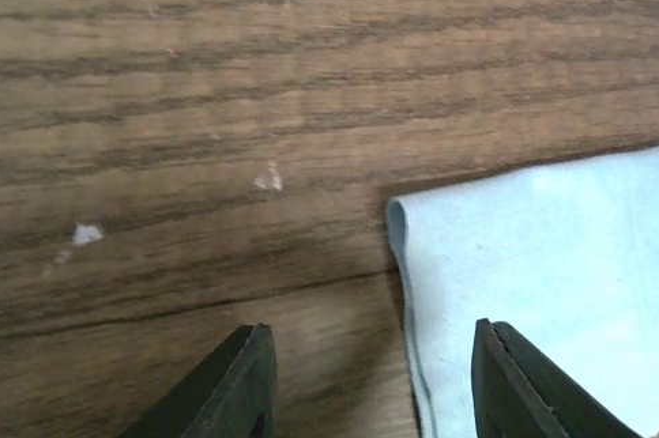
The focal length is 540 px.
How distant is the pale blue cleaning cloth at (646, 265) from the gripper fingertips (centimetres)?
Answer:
8.4
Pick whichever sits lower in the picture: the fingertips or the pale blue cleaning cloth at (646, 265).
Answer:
the fingertips
